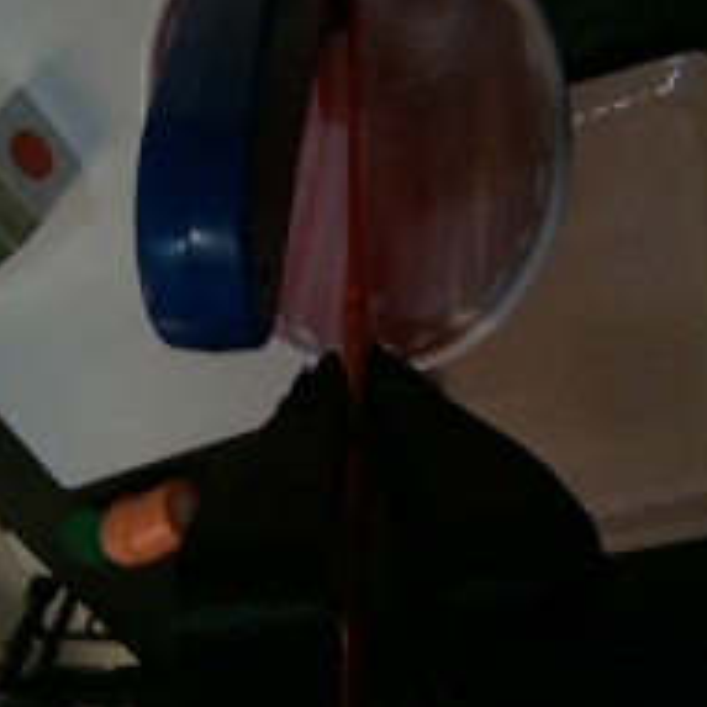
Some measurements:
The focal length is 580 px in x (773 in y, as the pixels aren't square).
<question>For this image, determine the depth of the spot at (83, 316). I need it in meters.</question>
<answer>0.351</answer>
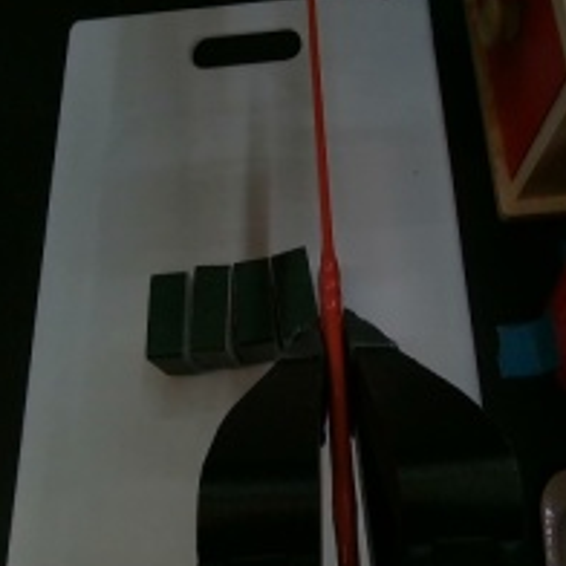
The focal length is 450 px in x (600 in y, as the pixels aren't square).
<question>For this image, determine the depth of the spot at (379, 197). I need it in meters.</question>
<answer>0.296</answer>
